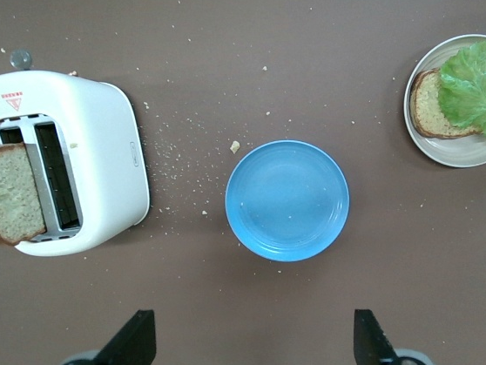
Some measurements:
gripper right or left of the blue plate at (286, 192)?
Left.

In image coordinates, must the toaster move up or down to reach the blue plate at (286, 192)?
Down.

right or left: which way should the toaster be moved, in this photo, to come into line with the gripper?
Right.

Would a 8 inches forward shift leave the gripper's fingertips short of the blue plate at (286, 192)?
Yes.

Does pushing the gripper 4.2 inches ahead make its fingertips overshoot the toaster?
No.

